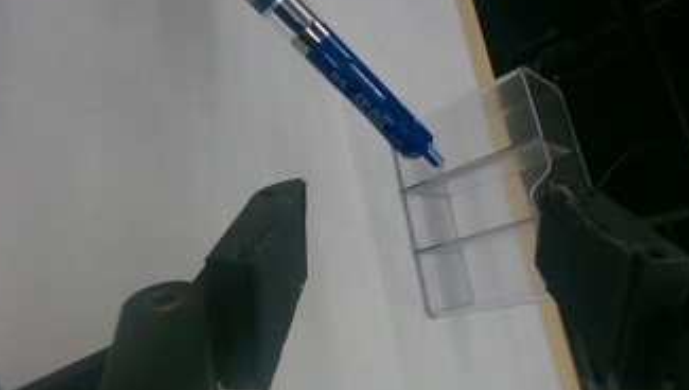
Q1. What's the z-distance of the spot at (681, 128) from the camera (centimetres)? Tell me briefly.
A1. 93.4 cm.

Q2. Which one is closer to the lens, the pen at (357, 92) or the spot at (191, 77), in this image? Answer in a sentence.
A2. The pen at (357, 92) is closest.

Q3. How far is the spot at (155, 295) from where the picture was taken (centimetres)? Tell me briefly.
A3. 6.7 cm or so.

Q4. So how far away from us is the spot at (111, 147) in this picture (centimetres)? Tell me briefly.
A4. 18.5 cm from the camera.

